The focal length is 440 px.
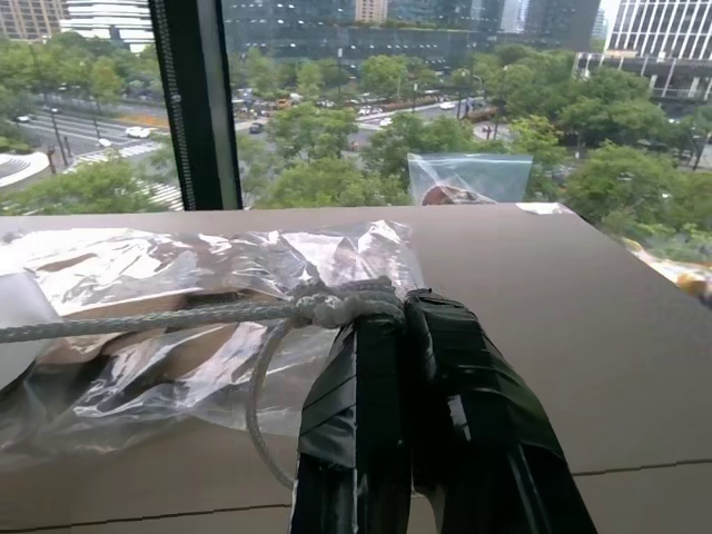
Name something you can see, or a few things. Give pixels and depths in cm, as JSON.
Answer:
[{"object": "knot", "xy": [334, 304], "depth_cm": 8.6}]

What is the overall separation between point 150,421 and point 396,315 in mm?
181

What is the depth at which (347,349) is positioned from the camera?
0.074 meters

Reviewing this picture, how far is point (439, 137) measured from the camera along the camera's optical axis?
95.5 centimetres

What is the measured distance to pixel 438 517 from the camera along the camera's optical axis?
0.210ft

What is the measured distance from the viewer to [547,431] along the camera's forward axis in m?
0.060

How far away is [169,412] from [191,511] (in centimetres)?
5.4

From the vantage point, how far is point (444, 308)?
0.277 feet

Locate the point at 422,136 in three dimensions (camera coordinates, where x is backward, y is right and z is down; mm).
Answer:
(-952, 157, -284)

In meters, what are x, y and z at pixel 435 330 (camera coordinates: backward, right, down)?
(-0.075, 0.015, 0.011)

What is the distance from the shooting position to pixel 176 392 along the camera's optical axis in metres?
0.223

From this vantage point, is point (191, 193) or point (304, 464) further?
point (191, 193)

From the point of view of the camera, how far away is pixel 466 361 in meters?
0.068

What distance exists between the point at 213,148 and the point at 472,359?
0.836 m

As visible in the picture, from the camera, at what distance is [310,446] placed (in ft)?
0.198

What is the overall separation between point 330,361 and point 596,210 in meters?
1.112
